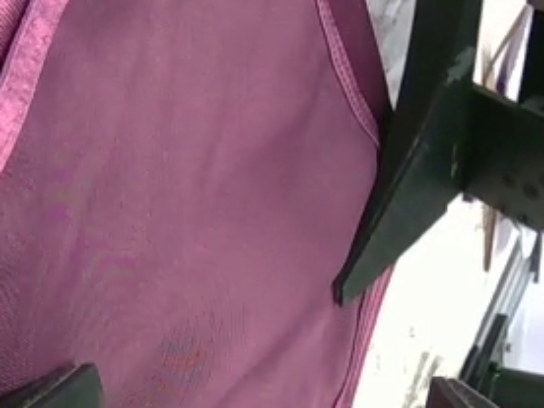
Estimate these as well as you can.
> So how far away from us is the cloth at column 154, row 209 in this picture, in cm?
16.8 centimetres.
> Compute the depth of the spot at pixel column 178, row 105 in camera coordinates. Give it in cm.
17.1 centimetres.
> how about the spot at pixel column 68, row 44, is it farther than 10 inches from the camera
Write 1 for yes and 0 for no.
0
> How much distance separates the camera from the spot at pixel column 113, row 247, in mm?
155 millimetres.
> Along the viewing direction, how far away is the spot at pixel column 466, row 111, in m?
0.285 metres.
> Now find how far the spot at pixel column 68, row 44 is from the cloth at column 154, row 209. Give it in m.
0.045 metres.
